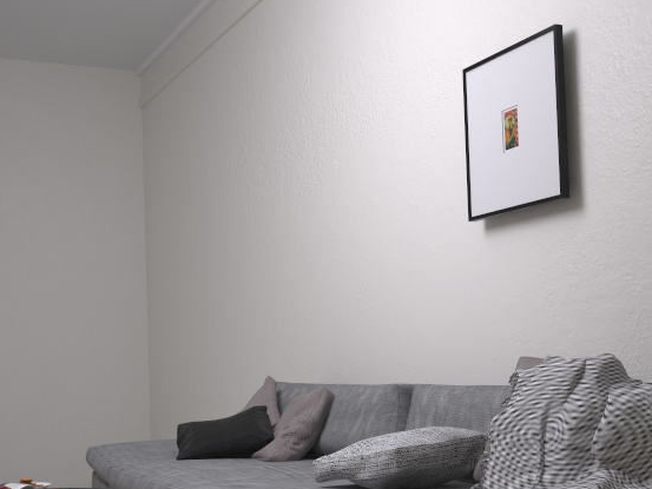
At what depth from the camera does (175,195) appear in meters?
7.62

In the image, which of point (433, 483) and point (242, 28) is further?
point (242, 28)

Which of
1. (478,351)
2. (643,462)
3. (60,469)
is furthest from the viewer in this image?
(60,469)

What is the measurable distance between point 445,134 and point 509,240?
635 millimetres

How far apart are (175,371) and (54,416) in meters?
1.06

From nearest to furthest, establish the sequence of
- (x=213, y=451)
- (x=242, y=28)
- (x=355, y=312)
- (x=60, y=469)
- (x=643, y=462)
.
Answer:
(x=643, y=462) → (x=213, y=451) → (x=355, y=312) → (x=242, y=28) → (x=60, y=469)

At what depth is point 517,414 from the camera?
9.14 feet

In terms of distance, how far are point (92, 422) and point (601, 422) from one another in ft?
20.0

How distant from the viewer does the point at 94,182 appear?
8250 millimetres

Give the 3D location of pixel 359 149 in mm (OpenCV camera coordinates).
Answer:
(156, -443, 4912)

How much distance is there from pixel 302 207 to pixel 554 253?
2.19 metres

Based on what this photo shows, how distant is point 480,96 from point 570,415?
1.59 m

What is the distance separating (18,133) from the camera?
805 centimetres

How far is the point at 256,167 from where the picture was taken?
6.13m

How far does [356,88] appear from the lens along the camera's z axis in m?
4.95

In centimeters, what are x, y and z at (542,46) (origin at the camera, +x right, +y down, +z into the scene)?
(73, -66, 351)

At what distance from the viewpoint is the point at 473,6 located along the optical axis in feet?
13.2

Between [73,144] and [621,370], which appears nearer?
[621,370]

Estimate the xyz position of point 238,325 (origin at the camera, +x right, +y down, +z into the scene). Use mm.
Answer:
(-528, 496, 6373)

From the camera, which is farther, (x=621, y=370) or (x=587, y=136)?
(x=587, y=136)

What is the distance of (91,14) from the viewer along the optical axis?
7.16m

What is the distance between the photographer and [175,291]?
7.60 m

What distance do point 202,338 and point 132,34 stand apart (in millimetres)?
2242
